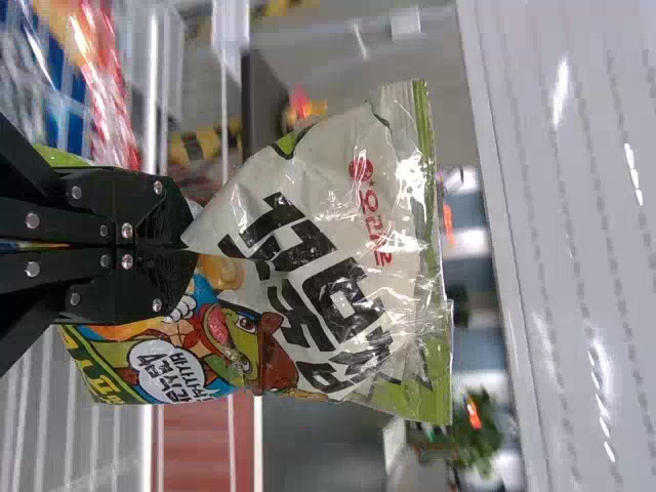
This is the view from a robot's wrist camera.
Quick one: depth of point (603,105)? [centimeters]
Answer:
Approximately 30.6 cm.
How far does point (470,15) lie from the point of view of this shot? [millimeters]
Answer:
Approximately 355 mm.
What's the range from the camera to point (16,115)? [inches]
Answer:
Approximately 14.4 in.
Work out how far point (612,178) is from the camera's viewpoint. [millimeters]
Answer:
Approximately 293 mm.
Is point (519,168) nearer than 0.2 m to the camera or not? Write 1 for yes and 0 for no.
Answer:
0
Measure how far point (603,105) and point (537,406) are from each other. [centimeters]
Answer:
Approximately 23.1 cm.
